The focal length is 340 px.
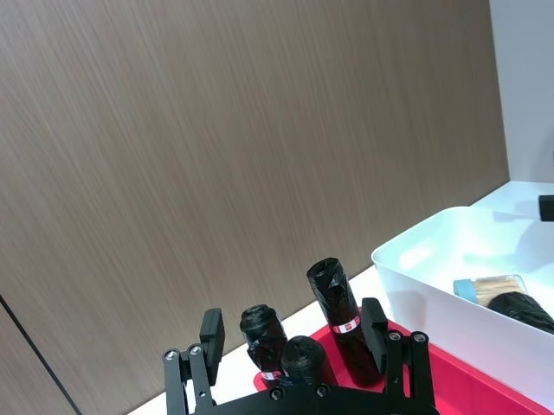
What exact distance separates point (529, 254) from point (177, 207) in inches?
20.08

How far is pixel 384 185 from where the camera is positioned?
0.673 meters

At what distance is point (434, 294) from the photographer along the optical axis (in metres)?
0.389

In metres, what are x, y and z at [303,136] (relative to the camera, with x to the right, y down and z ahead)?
(0.043, -0.114, 0.583)

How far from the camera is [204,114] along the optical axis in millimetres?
510

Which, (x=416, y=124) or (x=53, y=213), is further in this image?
(x=416, y=124)

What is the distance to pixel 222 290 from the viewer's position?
553mm

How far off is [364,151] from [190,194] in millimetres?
332

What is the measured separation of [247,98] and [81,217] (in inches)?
11.54

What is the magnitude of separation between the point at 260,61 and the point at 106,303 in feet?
1.400

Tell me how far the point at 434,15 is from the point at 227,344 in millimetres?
735

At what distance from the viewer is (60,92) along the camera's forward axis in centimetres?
43.1

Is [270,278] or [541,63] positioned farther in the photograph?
[541,63]

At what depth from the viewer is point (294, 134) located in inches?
22.69

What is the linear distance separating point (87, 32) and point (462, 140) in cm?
72.9

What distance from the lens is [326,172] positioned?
0.612m

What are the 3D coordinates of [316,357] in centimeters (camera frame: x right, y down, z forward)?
(3.1, 12.6, 27.7)

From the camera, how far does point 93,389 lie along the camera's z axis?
1.582 feet

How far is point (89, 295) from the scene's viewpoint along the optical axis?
0.469 meters

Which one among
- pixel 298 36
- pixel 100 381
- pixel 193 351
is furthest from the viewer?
pixel 298 36

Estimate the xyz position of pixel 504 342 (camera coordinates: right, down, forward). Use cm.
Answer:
(22.1, 13.7, 33.1)

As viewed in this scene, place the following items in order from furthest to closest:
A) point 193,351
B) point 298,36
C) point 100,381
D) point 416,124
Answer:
point 416,124 → point 298,36 → point 100,381 → point 193,351

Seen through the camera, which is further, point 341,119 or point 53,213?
point 341,119
